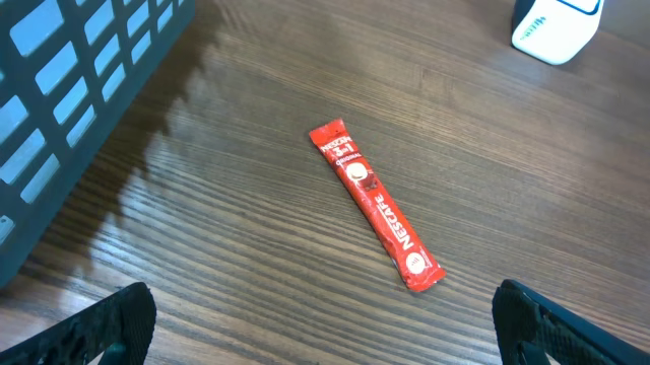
Query: Is the spot at pixel <389, 336> or is the spot at pixel <501, 26> the farther one from the camera?
Result: Depth comparison of the spot at pixel <389, 336> and the spot at pixel <501, 26>: the farther is the spot at pixel <501, 26>.
Query: Is the spot at pixel <468, 226> or is the spot at pixel <193, 325> the farther one from the camera?
Result: Depth comparison of the spot at pixel <468, 226> and the spot at pixel <193, 325>: the farther is the spot at pixel <468, 226>.
Query: depth of the spot at pixel <231, 334>
Result: As far as I can tell, the spot at pixel <231, 334> is 20.5 centimeters from the camera.
